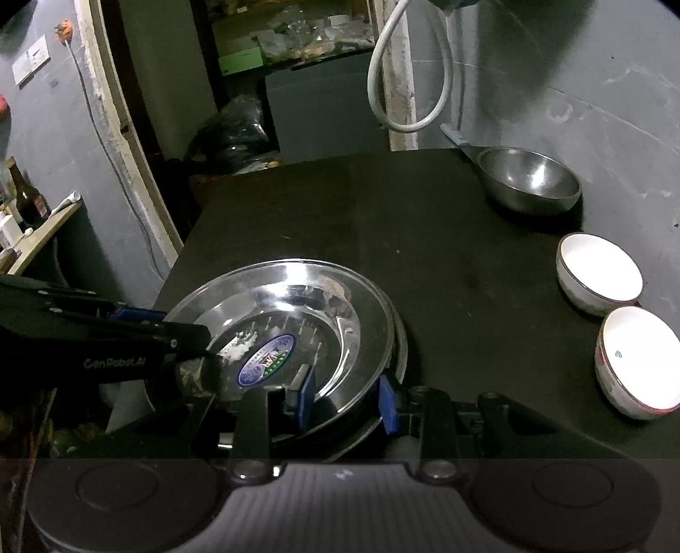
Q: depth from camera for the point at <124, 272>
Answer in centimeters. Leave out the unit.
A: 94.4
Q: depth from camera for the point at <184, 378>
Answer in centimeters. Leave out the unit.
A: 16.3
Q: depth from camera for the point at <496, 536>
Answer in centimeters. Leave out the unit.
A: 3.3
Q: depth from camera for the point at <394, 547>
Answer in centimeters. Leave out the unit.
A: 3.4
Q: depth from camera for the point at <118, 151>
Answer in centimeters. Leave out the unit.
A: 68.5
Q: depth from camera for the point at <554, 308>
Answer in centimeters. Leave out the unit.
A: 22.5
